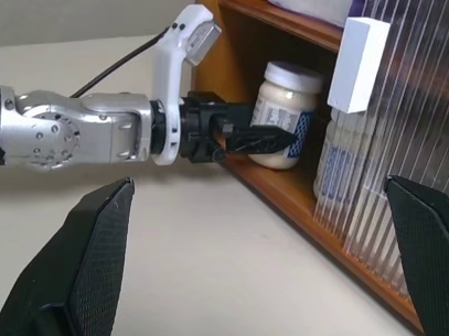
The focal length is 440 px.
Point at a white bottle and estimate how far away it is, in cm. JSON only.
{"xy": [288, 98], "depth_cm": 36.9}
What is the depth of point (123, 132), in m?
0.330
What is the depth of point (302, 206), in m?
0.364
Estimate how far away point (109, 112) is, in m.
0.322
